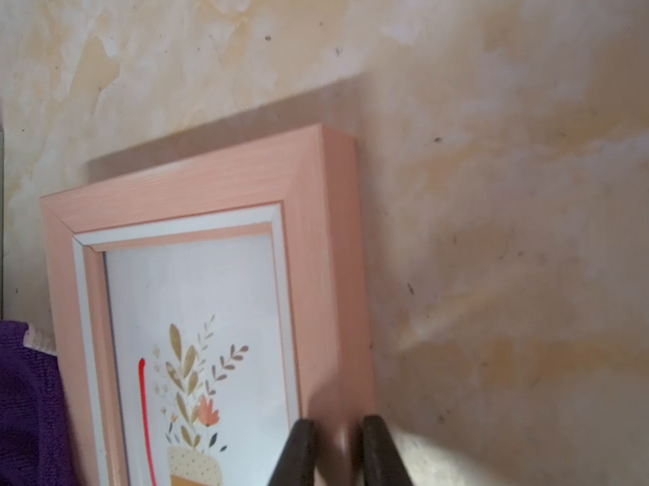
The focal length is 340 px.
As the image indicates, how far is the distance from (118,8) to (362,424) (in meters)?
0.191

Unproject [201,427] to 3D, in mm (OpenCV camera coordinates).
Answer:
(-48, 68, 132)

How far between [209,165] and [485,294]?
3.57 inches

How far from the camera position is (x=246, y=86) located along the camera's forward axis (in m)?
0.126

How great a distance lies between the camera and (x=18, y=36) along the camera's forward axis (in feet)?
0.672

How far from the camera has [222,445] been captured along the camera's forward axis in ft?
0.418

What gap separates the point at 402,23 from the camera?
0.324ft

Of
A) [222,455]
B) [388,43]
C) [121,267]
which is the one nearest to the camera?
[388,43]

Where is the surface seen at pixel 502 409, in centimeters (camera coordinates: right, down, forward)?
(4.8, 4.2, 8.8)

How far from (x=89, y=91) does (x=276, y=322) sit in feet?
0.490

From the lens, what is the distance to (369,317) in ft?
0.343

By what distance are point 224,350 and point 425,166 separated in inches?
3.60

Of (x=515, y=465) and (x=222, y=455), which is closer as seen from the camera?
(x=515, y=465)

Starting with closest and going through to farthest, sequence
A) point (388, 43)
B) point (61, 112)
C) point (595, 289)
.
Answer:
point (595, 289) → point (388, 43) → point (61, 112)

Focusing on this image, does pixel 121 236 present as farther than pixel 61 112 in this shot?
No

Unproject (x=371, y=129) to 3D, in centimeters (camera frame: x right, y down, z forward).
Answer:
(1.4, -3.2, 10.4)

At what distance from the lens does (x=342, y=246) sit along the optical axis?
0.314 feet

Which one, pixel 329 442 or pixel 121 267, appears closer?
pixel 329 442

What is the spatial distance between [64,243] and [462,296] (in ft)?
0.540

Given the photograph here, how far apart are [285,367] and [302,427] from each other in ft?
0.059

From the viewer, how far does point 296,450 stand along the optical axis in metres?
0.078

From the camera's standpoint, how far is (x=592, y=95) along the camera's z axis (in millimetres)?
78

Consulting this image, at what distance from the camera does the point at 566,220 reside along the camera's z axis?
0.081 metres
